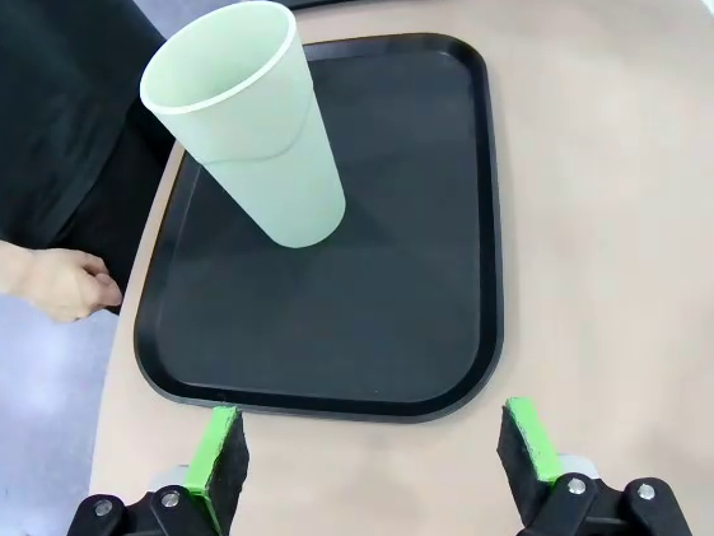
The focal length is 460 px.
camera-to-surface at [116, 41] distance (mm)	453
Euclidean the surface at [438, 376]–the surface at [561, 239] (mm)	129
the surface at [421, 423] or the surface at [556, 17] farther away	surface at [556, 17]
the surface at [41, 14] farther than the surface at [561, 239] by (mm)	53
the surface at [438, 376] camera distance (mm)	278
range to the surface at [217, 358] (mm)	315
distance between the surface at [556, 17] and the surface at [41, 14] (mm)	543
